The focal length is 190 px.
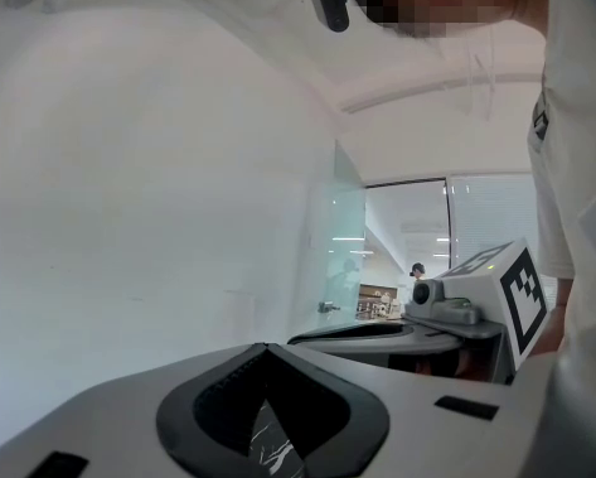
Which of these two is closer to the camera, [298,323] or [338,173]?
[298,323]

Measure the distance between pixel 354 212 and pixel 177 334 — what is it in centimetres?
182.0

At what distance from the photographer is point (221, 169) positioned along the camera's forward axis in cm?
77.8

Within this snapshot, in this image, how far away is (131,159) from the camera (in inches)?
18.62

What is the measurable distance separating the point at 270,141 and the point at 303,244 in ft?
2.22

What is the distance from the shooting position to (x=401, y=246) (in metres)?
4.38

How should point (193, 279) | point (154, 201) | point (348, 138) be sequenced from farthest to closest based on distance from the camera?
1. point (348, 138)
2. point (193, 279)
3. point (154, 201)

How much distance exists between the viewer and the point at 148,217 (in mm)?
531

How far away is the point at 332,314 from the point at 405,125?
2.21 m

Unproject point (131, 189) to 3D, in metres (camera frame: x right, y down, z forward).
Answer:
(-0.547, -0.176, 0.481)

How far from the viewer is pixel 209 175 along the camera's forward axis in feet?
2.40

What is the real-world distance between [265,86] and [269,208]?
2.600 feet

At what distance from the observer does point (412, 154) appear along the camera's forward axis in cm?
190.4

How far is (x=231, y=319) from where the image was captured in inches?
32.14

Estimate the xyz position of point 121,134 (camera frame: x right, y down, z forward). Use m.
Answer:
(-0.580, -0.375, 0.434)

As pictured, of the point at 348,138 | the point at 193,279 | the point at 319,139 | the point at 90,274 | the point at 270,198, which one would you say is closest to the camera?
the point at 90,274

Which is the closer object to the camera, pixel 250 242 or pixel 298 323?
pixel 250 242

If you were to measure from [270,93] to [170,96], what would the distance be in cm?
67.1

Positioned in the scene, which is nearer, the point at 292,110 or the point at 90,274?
the point at 90,274

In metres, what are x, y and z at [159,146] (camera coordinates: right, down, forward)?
(-0.497, -0.353, 0.551)

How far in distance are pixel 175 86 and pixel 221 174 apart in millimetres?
444

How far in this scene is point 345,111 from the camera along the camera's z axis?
220.9 centimetres

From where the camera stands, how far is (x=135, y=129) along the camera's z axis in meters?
0.47
